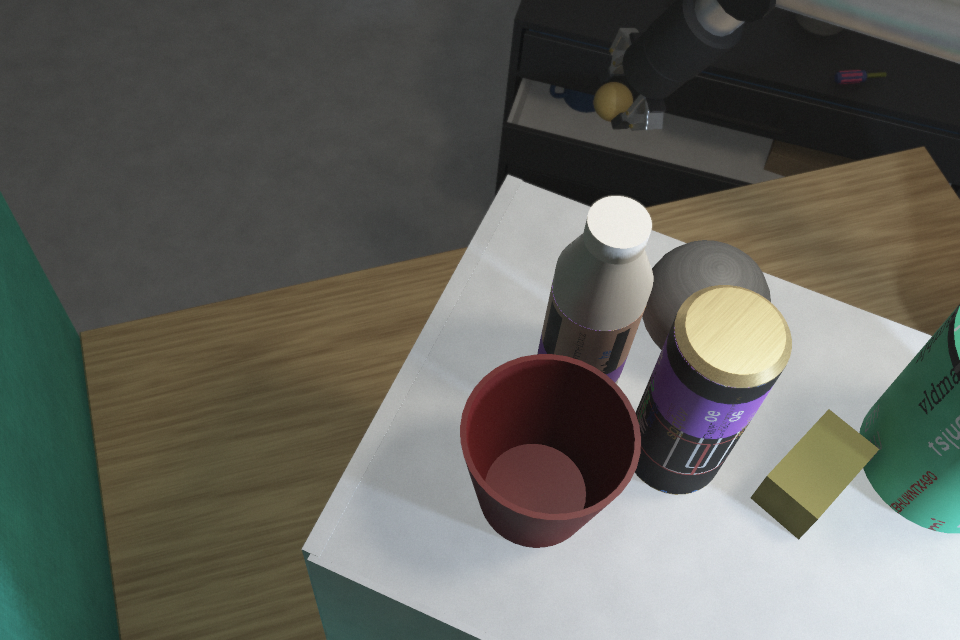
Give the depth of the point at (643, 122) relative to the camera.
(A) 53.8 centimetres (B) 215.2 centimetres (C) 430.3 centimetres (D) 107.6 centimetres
D

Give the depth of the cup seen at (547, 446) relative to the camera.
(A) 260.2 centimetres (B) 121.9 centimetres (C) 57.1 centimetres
C

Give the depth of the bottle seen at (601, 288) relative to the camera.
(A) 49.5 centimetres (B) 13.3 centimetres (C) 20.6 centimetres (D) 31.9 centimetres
A

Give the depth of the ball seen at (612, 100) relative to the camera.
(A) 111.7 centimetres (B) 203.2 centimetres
A

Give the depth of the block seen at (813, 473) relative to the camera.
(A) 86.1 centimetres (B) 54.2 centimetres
B

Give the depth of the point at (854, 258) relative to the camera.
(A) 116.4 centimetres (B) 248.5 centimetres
A

